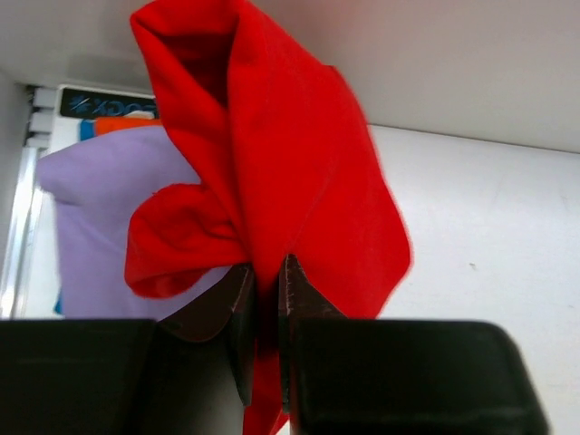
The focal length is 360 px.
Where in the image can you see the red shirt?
(299, 181)

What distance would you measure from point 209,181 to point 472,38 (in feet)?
0.883

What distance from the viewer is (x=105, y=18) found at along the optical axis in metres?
0.285

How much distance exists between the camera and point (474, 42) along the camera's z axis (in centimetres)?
28.8

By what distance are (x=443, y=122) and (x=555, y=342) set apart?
12.30 inches

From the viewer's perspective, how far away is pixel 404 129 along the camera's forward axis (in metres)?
0.453

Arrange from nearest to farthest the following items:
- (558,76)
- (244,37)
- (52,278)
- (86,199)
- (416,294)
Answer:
(244,37) < (86,199) < (558,76) < (52,278) < (416,294)

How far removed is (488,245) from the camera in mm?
450

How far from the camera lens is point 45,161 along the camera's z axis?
25.4cm

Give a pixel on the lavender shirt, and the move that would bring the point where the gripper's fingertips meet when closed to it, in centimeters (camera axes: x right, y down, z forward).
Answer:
[101, 208], offset (-13.5, -2.6, 12.3)

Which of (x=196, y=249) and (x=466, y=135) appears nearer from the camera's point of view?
(x=196, y=249)

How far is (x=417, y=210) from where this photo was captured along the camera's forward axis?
43.9cm

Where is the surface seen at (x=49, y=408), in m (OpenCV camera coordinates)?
(-0.020, 0.016, 0.030)

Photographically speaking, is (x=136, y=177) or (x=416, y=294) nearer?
(x=136, y=177)

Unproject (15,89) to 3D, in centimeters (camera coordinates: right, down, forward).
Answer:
(-28.6, -14.1, 37.6)

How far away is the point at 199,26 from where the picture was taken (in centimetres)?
13.2

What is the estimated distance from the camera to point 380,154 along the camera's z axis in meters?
0.441

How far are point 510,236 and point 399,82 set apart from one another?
0.261 m

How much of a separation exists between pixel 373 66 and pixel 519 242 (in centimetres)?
31.0
